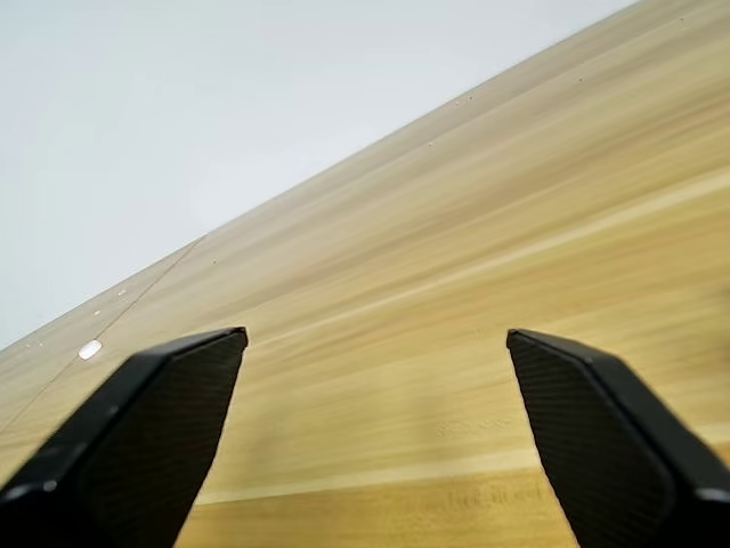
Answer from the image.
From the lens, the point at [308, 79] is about 550 mm away.
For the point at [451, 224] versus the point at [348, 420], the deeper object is the point at [451, 224].
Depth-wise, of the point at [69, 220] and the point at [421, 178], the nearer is the point at [421, 178].
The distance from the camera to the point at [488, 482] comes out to 127 mm.
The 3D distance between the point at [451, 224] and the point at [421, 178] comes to 131 mm.
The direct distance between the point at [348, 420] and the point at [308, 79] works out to 559 mm.
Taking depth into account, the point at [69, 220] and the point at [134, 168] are 193 mm apart.
